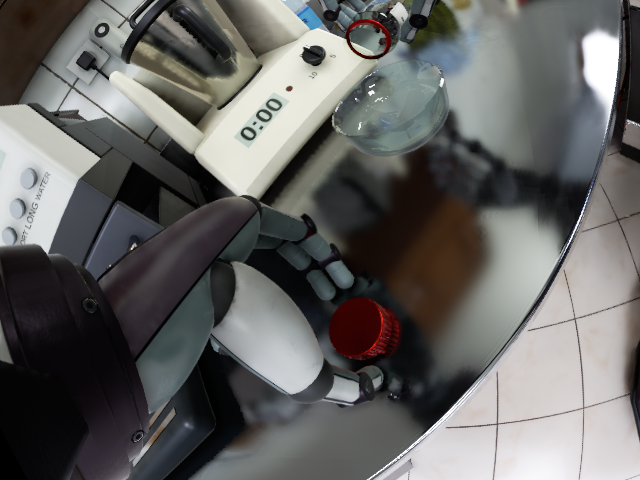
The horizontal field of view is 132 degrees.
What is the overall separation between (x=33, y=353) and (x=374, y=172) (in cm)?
25.8

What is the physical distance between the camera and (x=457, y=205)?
0.181m

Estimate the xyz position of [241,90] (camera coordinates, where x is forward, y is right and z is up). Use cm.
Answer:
(36.5, -11.8, 22.5)

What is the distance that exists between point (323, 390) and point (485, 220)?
0.146m

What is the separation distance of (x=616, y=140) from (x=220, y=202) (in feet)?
5.024

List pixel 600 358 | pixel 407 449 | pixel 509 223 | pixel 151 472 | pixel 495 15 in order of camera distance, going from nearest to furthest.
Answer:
pixel 407 449, pixel 509 223, pixel 151 472, pixel 495 15, pixel 600 358

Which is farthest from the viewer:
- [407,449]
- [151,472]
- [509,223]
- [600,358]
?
[600,358]

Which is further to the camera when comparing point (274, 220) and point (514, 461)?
point (514, 461)

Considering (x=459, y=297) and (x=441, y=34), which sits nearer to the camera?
(x=459, y=297)

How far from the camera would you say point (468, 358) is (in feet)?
0.433

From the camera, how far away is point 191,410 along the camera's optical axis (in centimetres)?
20.3

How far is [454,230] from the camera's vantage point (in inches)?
6.88

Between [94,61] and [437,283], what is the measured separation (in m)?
0.743

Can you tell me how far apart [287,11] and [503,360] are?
479 millimetres

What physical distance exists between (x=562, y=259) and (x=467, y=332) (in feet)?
0.242

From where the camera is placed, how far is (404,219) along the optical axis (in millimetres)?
205

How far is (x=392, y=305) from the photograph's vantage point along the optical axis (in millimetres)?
179

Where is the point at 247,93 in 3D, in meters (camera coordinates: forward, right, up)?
(0.334, -0.099, 0.199)

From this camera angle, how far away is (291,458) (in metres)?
0.161

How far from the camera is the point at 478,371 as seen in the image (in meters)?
0.125

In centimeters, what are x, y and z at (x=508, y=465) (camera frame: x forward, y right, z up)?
(52.6, 59.6, -71.3)

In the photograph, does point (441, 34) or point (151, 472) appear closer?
point (151, 472)

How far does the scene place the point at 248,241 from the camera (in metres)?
0.106
